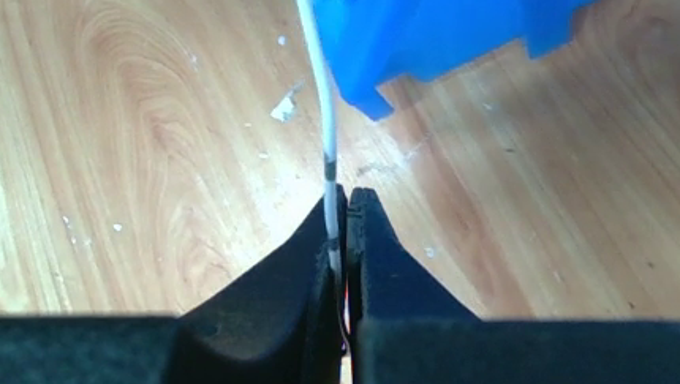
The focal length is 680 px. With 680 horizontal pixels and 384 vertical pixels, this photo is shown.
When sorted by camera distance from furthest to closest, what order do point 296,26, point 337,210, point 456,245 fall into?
point 296,26 > point 456,245 > point 337,210

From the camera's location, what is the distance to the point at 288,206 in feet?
0.878

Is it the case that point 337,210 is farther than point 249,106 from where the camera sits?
No

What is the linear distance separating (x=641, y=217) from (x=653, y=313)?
3.1 centimetres

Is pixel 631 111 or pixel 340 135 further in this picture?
pixel 340 135

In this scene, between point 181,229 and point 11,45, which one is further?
point 11,45

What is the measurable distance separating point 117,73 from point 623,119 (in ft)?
0.689

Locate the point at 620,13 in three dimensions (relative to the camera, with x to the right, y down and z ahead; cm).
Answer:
(10.1, -6.4, 23.4)

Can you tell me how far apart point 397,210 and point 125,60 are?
0.140 metres

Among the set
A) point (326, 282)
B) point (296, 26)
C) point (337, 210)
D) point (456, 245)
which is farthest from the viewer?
point (296, 26)

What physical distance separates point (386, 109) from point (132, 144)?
0.123 m

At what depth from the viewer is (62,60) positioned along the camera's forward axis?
1.019 ft

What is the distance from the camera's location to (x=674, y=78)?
0.226m

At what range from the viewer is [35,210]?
0.305m

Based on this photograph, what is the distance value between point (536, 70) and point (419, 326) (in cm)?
22.4

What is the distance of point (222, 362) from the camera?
0.142ft

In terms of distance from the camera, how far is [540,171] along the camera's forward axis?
0.238 meters

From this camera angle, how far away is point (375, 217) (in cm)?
12.5

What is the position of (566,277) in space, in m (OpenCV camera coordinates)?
(0.078, 0.029, 0.232)

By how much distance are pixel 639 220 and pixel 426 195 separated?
0.243ft

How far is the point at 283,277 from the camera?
0.096m

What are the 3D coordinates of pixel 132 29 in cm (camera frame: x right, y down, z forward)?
(-9.2, -7.2, 30.1)

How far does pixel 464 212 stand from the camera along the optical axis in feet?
0.805
